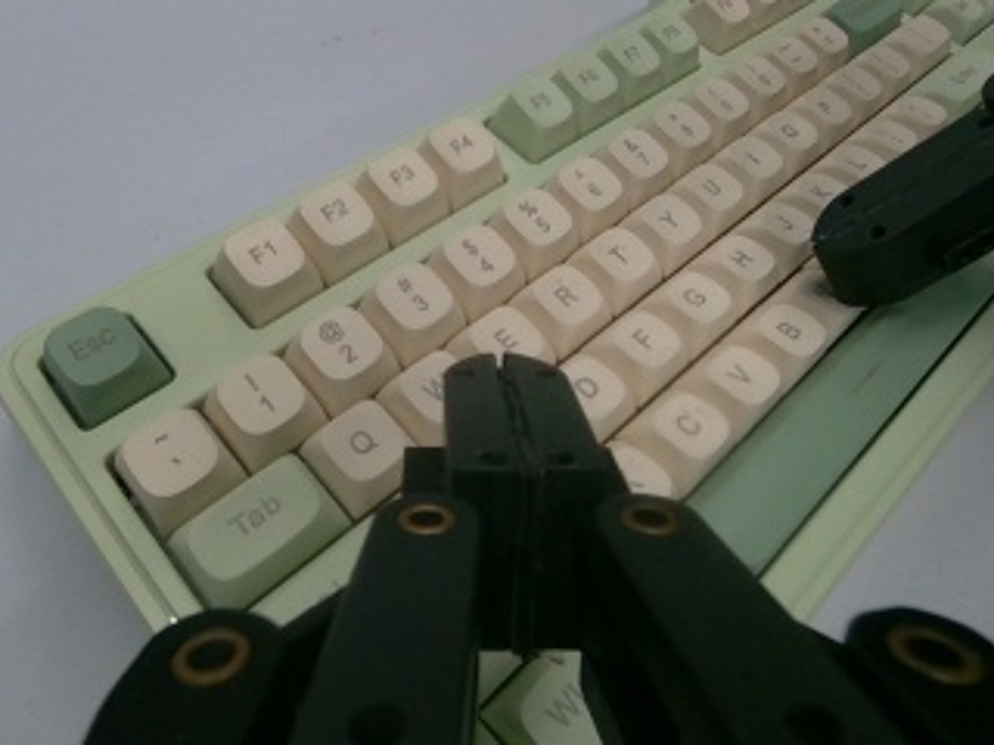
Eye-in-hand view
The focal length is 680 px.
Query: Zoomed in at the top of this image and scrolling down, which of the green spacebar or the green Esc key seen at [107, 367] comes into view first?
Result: the green Esc key
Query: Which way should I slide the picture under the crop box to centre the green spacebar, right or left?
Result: left
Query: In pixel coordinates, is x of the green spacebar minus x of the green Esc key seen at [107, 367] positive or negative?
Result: positive
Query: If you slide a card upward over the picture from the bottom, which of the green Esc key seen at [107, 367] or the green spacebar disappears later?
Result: the green Esc key
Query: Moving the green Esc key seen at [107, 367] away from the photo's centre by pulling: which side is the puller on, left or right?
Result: left
